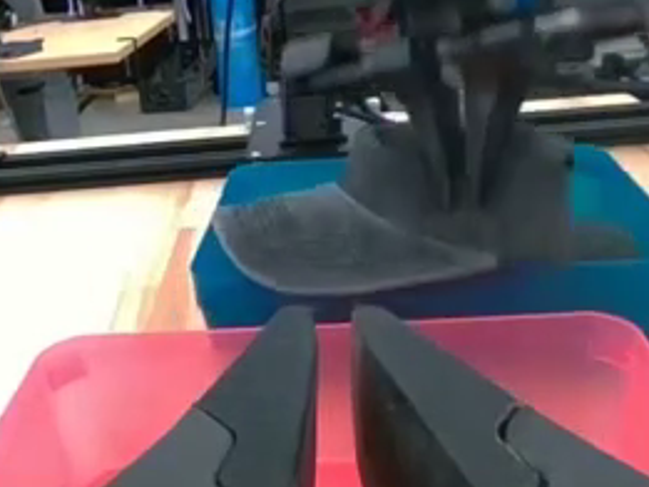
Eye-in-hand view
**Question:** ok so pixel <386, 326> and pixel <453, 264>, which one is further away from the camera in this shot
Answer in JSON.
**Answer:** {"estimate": "pixel <453, 264>"}

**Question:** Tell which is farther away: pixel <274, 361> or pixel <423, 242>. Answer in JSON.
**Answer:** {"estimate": "pixel <423, 242>"}

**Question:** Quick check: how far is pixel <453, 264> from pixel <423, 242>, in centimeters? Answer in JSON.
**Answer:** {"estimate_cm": 1.9}

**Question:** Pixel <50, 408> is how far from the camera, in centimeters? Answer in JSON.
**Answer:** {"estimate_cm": 34.2}

